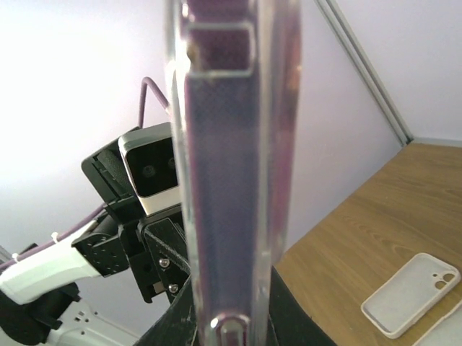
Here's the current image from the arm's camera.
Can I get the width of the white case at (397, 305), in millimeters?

Just about 77 millimeters.

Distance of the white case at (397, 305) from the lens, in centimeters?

Its depth is about 45.2 centimeters.

